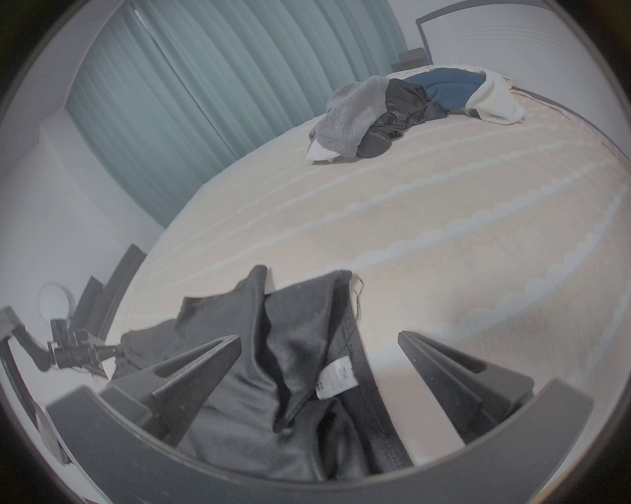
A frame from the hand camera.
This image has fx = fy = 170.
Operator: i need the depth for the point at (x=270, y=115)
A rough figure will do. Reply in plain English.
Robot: Around 1147 millimeters.
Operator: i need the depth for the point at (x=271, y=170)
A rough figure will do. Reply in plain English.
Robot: Around 456 millimeters.
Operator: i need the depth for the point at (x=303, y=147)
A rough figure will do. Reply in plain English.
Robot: Around 474 millimeters.
